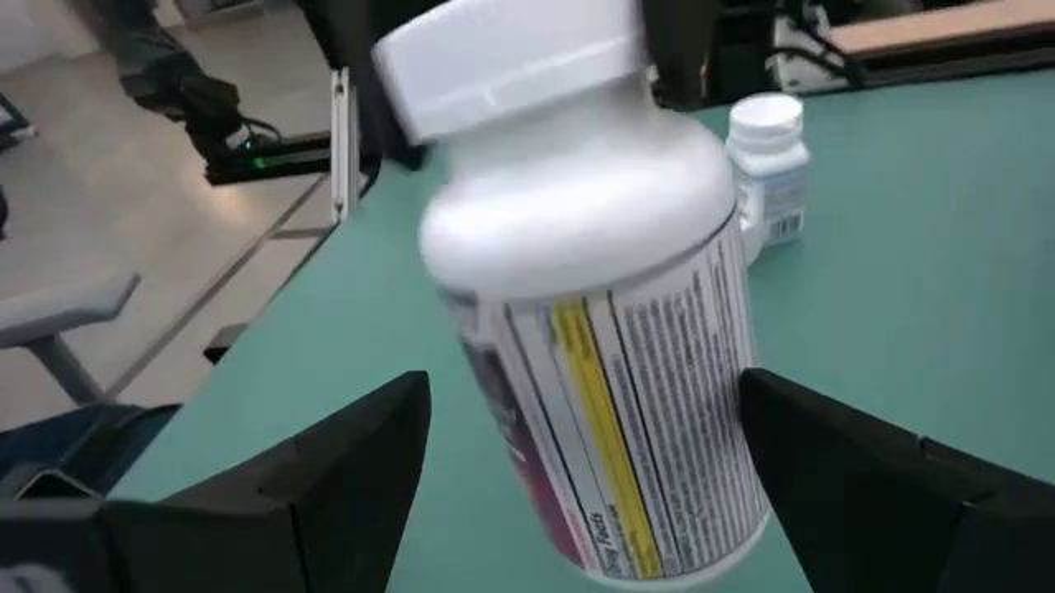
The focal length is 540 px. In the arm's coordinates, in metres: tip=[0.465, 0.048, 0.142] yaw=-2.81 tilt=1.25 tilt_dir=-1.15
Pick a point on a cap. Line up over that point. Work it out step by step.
Cap: pixel (485, 58)
Going straight down, the gripper lands at: (581, 388)
Offset right in the picture ~ 0.001 m
Offset up in the picture ~ 0.005 m
Picture right, in the arm's axes = (cos(yaw), sin(yaw)) = (cos(-2.81), sin(-2.81)) = (-0.946, -0.326)
Picture up, in the arm's axes = (-sin(yaw), cos(yaw)) = (0.326, -0.946)
Move = offset right * picture right + offset up * picture up = 0.001 * (-0.946, -0.326) + 0.005 * (0.326, -0.946) = (0.001, -0.005) m
Target = tip + move = (0.465, 0.048) + (0.001, -0.005) = (0.466, 0.043) m
Distance to move = sqrt(0.001**2 + (-0.005)**2) = 0.005 m
Already lined up (within 0.02 m)? 0.005 < 0.02, so yes
